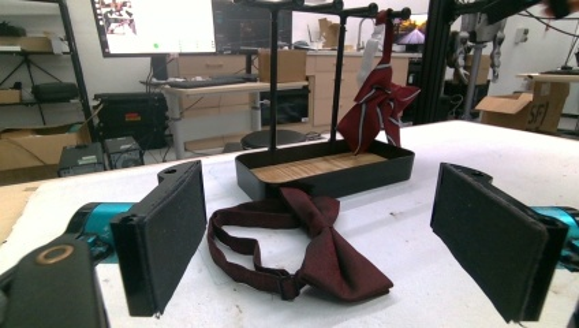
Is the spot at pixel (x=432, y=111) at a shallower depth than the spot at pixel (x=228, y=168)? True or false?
false
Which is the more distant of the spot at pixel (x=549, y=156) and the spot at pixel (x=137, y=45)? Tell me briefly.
The spot at pixel (x=137, y=45), I'd say.
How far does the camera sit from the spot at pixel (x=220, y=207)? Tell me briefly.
It's about 288 millimeters away.
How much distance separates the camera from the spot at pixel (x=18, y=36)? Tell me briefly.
The spot at pixel (x=18, y=36) sits about 2207 millimeters away.
